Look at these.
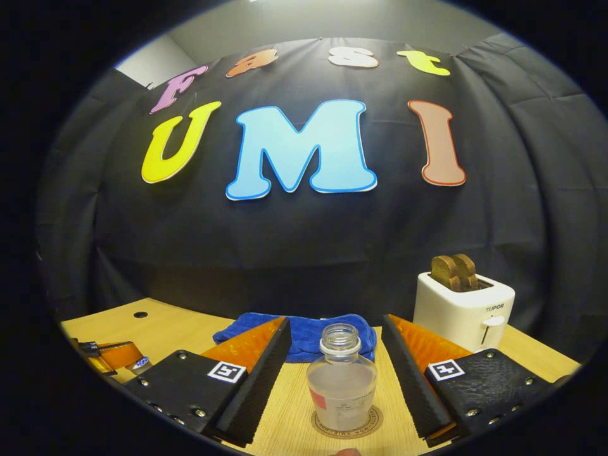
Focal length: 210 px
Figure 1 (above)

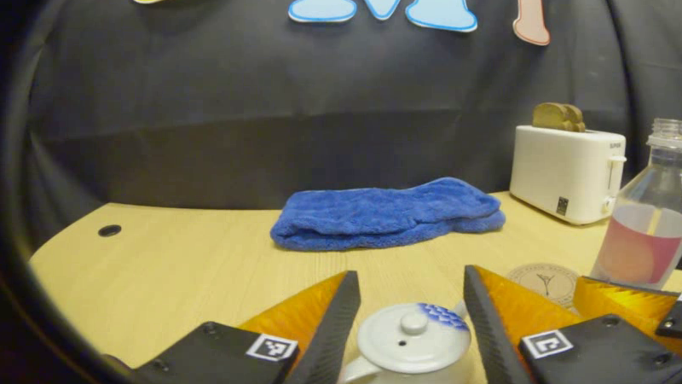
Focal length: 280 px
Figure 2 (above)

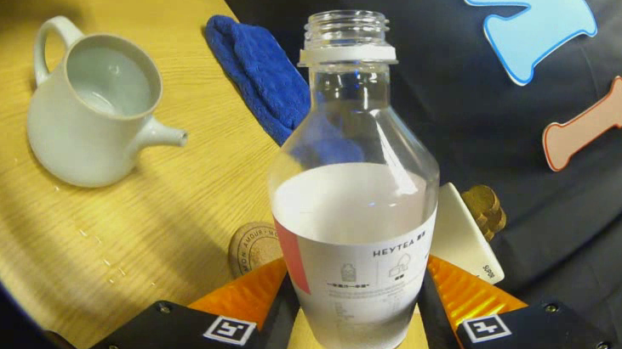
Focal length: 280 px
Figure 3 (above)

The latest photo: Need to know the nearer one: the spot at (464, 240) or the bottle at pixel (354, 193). The bottle at pixel (354, 193)
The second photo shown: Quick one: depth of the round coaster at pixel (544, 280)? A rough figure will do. 22 cm
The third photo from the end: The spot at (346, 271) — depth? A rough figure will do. 40 cm
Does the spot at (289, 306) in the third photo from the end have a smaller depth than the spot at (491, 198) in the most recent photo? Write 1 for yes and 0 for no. 0
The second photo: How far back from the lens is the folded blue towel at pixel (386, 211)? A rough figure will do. 42 cm
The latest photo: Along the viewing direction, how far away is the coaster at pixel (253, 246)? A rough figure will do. 21 cm
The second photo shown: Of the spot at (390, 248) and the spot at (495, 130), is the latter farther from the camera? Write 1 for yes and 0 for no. 1
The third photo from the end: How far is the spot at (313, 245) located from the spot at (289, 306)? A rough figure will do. 17 cm
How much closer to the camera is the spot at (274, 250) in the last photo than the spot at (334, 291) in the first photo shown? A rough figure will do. 19 cm
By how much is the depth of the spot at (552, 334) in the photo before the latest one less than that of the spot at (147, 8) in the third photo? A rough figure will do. 17 cm
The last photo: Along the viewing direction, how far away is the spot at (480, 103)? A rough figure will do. 36 cm
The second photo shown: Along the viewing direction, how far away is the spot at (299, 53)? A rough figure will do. 44 cm
